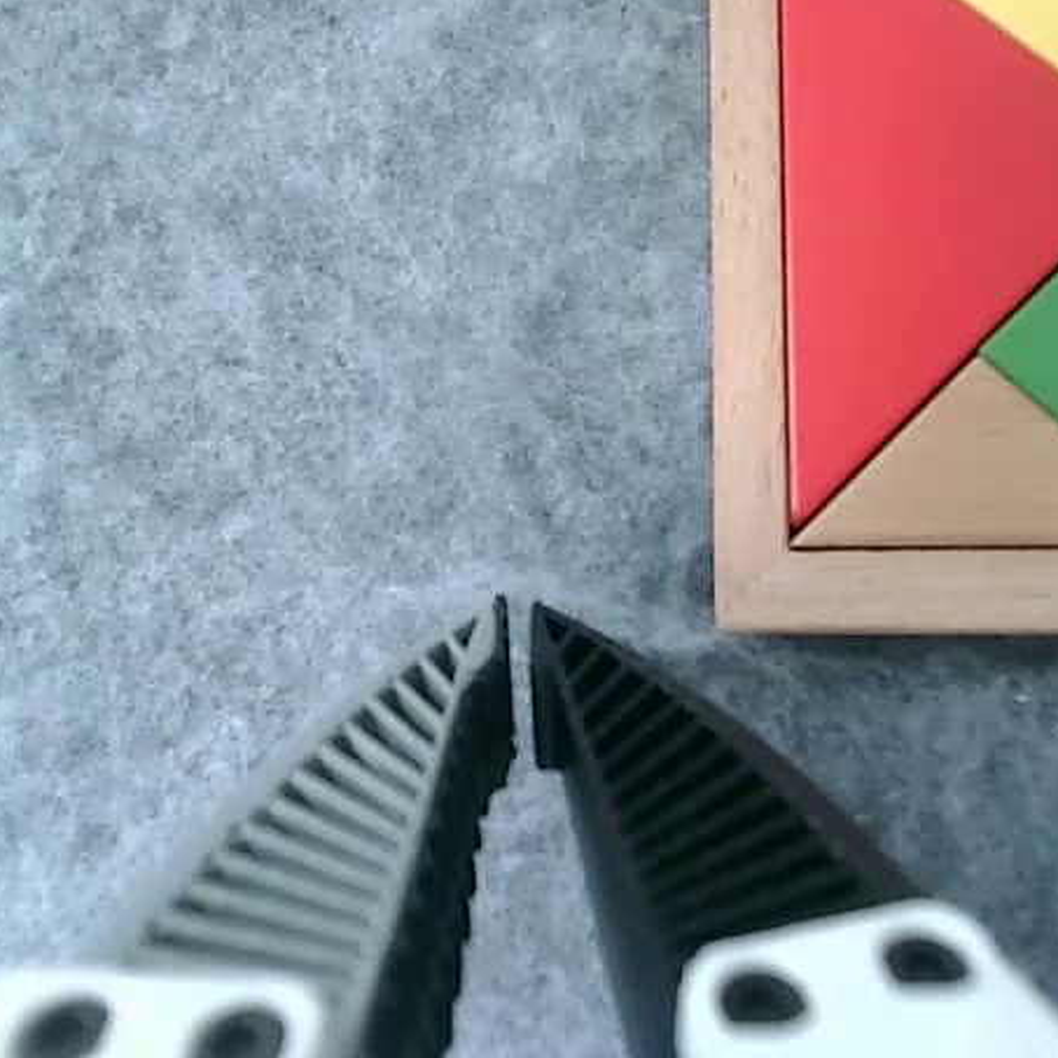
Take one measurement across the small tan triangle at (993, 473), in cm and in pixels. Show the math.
Actual span ≈ 2.2 cm
Edge pixels: (993, 370), (994, 545)
Span in the image = sqrt((994 - 993)^2 + (545 - 370)^2) = 175 px
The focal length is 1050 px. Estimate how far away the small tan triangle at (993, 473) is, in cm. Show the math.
Depth = focal length * actual span / span in the image = 1050 * 2.2 / 175 = 13.2 cm
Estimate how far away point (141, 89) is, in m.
0.18
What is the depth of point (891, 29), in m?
0.15
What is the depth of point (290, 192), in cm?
17.0
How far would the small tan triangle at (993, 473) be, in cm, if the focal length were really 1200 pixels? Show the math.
Depth = focal length * actual span / span in the image = 1200 * 2.2 / 175 = 15.1 cm
